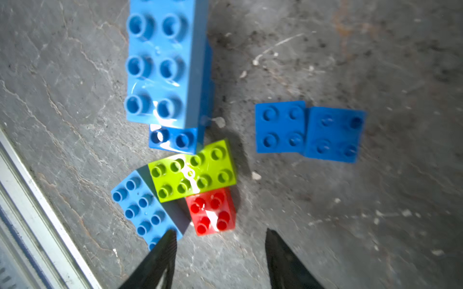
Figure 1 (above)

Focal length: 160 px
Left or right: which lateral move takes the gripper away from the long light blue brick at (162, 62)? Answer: right
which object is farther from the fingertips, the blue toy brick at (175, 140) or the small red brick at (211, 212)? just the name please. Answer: the blue toy brick
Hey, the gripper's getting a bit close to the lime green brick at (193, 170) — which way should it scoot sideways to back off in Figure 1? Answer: right
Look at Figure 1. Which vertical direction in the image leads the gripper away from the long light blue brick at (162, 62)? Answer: down
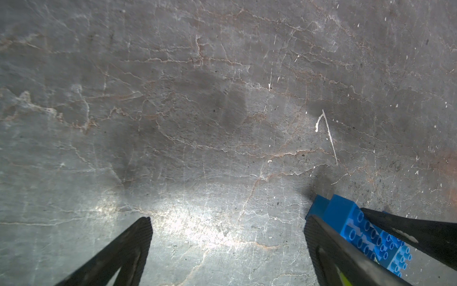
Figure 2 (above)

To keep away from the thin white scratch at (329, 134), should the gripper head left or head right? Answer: left
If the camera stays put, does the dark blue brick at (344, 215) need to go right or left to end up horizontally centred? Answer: left
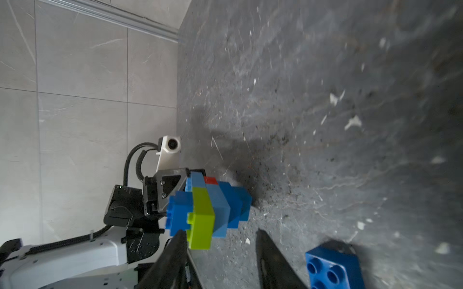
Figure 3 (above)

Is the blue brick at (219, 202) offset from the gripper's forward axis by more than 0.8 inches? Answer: yes
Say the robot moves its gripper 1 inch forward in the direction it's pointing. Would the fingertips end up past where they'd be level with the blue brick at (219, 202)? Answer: no
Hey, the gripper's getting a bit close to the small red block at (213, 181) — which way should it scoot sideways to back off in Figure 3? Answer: right
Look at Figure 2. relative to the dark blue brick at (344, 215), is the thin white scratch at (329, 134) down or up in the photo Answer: up
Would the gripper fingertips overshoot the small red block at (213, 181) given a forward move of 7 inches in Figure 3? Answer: yes
